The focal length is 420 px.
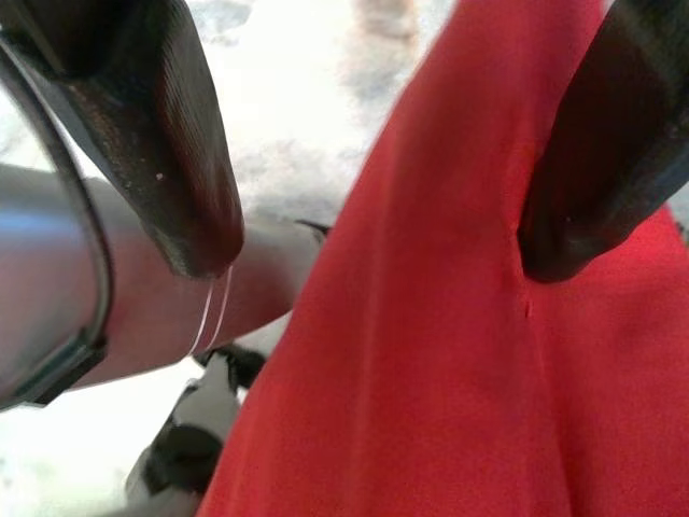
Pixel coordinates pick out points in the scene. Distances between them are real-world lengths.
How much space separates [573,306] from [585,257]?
0.014m

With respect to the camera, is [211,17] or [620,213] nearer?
[620,213]

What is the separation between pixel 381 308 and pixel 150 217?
47 millimetres

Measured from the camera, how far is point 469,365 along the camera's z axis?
79 millimetres

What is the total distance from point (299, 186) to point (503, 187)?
636mm

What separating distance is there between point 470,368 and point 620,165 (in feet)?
0.137

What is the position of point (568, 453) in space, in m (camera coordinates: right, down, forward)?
(0.041, 0.035, 0.077)

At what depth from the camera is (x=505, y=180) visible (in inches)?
3.64

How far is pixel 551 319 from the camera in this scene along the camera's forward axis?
0.088 metres

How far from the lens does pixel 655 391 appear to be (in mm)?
85

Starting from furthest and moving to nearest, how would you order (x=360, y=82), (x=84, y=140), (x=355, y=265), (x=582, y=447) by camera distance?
(x=360, y=82), (x=355, y=265), (x=582, y=447), (x=84, y=140)

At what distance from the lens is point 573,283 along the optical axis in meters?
0.091

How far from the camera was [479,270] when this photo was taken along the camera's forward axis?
87 mm

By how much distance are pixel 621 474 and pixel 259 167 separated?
0.692m

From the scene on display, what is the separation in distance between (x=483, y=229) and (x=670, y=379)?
5.1 centimetres

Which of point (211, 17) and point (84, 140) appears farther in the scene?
point (211, 17)

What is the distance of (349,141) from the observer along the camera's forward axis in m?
0.700

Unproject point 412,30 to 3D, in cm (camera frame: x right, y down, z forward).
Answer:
(10.8, -37.9, 68.4)

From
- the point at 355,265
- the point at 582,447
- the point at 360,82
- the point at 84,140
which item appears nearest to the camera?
the point at 84,140

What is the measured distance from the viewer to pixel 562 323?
88mm

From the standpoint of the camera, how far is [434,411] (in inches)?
2.94

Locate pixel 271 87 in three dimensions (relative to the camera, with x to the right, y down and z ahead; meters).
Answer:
(-0.124, -0.292, 0.702)

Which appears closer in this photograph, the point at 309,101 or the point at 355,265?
the point at 355,265
